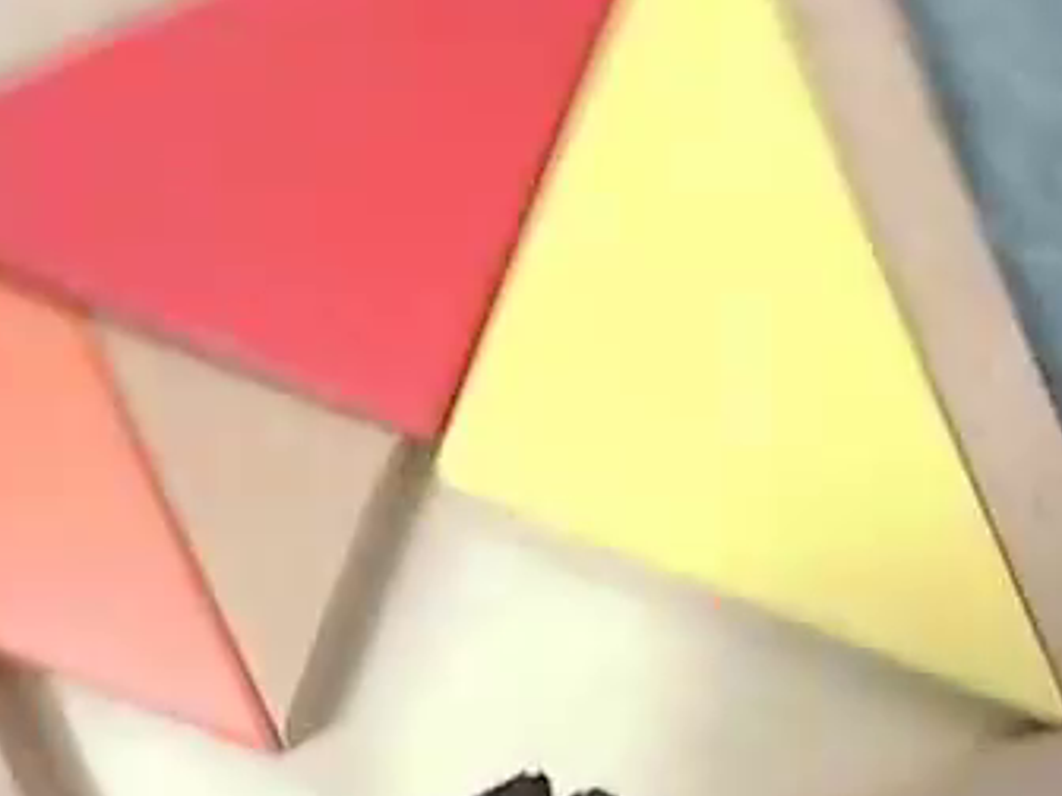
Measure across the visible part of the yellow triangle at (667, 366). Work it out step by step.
Actual span ≈ 4.7 cm
Endpoints: (444, 456), (884, 279)
Apparent span = sqrt((884 - 444)^2 + (456 - 279)^2) = 474 px
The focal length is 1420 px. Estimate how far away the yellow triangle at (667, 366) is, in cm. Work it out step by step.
Depth = focal length * actual span / apparent span = 1420 * 4.7 / 474 = 14.1 cm
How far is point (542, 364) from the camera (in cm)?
14.3
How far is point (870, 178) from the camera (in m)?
0.142
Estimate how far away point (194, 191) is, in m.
0.143
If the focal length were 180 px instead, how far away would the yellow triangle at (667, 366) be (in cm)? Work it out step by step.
Depth = focal length * actual span / apparent span = 180 * 4.7 / 474 = 1.8 cm
